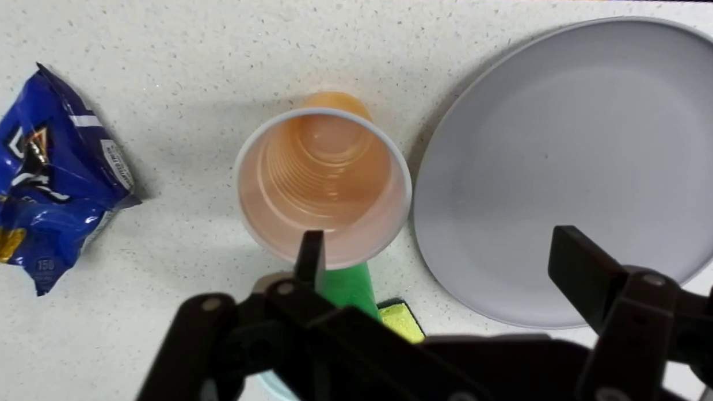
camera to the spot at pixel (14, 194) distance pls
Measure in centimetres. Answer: 28.5
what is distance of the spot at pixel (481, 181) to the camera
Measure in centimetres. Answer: 33.6
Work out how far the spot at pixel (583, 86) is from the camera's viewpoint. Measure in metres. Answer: 0.303
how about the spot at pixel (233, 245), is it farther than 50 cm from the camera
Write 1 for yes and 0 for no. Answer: 0
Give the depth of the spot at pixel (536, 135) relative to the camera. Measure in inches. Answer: 12.6
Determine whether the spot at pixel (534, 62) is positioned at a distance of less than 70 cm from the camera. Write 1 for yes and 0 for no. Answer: 1
